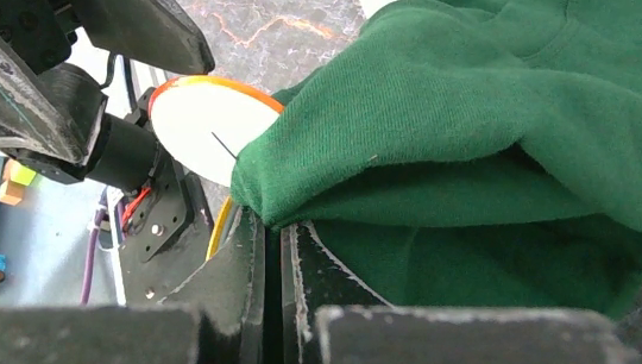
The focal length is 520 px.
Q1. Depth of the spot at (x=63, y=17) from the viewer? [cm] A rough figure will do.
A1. The depth is 18 cm.

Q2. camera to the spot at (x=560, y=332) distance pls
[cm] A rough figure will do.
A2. Roughly 3 cm.

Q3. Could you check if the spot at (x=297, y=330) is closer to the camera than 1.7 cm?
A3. No

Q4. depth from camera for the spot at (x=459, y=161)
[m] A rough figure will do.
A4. 0.13 m from the camera.

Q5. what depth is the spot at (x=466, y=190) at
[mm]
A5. Approximately 136 mm.

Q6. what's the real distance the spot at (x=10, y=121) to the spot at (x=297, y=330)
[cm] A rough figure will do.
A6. Roughly 13 cm in a straight line.

